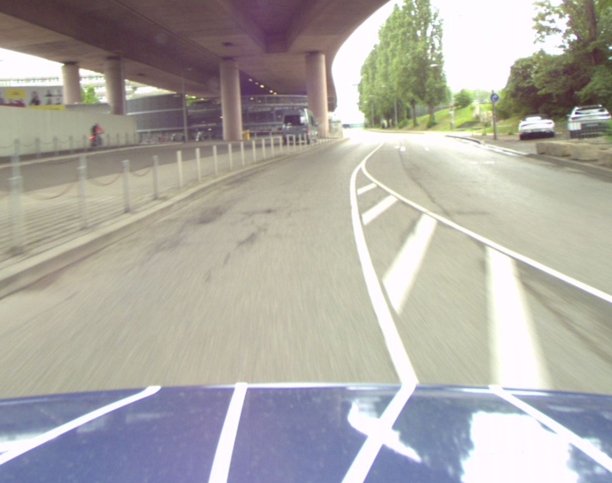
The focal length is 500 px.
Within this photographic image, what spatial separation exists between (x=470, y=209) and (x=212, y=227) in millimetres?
4650

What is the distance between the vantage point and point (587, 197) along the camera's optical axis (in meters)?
10.5

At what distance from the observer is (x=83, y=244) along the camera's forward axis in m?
6.60

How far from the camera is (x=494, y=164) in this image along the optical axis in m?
16.9

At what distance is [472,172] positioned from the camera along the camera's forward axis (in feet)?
48.7

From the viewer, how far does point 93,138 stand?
86.8 feet

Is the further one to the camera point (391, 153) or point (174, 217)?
point (391, 153)

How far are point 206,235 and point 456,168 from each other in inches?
420

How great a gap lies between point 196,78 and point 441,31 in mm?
36163

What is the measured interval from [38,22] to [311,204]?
105 ft

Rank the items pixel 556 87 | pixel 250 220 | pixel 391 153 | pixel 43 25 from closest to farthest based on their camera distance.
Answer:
pixel 250 220 → pixel 391 153 → pixel 43 25 → pixel 556 87

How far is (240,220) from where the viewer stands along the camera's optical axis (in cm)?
856

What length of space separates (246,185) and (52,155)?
15060 mm

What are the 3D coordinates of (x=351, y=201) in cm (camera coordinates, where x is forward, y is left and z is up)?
(1037, -85, 84)

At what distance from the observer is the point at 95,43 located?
128 ft

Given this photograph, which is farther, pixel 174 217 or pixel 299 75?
pixel 299 75

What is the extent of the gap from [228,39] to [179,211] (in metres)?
35.6

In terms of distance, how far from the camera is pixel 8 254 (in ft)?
19.4

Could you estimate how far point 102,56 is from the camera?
44.1 m

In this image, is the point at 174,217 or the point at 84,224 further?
the point at 174,217

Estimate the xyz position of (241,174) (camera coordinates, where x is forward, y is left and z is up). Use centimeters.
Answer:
(1568, 215, 211)

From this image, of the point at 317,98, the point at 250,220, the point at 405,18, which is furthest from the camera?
the point at 405,18

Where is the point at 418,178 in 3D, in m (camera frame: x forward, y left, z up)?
(13.81, -2.92, 1.73)
